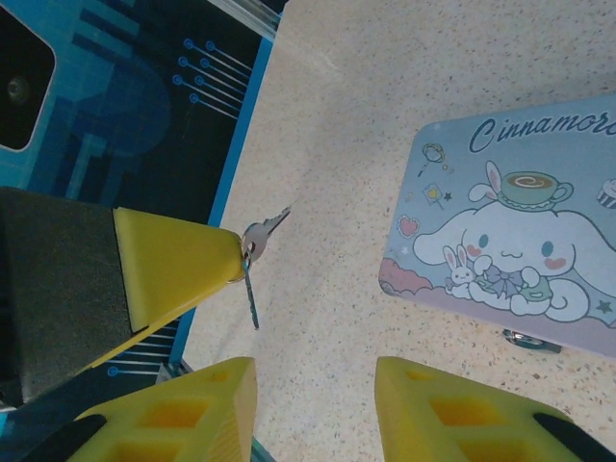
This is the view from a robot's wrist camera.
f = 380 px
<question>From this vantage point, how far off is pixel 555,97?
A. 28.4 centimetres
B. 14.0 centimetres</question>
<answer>A</answer>
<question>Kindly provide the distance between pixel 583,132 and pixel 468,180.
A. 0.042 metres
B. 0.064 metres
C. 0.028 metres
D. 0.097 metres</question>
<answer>B</answer>
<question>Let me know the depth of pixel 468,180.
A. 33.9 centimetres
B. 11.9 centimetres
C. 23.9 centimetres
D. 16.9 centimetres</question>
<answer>C</answer>
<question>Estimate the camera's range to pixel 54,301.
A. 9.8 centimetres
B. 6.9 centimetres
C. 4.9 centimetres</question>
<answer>A</answer>
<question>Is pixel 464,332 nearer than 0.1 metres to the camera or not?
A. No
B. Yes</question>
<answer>A</answer>
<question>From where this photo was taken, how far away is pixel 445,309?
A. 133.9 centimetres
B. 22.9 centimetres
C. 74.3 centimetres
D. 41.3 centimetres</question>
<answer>B</answer>
